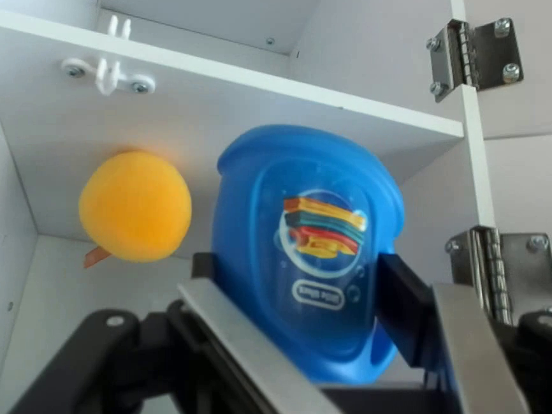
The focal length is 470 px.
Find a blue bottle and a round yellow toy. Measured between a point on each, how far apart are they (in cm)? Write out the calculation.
Blue bottle: at (310, 236), depth ~ 14.4 cm
Round yellow toy: at (136, 205), depth ~ 25.5 cm
Gap in the image plane ~ 7.2 cm
Depth gap = 25.5 - 14.4 = 11.1 cm
Straight-line distance = sqrt(gap in the image plane**2 + depth gap**2) = sqrt(7.2**2 + 11.1**2) = 13.2 cm
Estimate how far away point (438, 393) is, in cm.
9.4
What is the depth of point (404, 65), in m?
0.305
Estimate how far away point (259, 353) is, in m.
0.093
